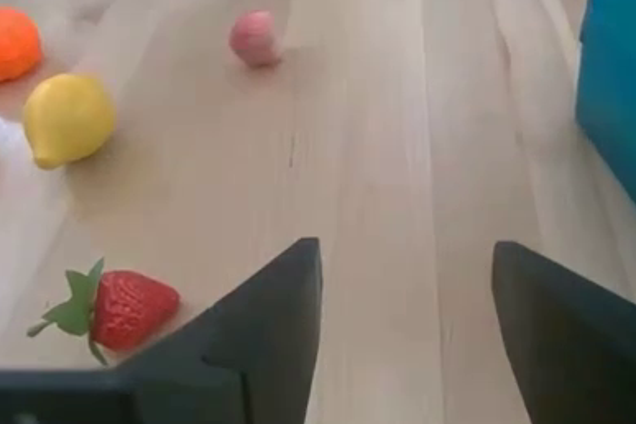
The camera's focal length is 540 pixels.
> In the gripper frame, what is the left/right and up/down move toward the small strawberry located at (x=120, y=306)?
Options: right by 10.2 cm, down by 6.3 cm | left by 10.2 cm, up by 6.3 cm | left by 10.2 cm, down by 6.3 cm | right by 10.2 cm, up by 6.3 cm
left by 10.2 cm, down by 6.3 cm
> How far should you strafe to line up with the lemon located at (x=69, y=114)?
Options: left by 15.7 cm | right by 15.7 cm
left by 15.7 cm
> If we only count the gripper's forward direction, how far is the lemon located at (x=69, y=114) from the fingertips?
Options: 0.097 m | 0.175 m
0.175 m
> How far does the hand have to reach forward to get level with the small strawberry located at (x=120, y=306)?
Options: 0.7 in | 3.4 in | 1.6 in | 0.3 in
3.4 in
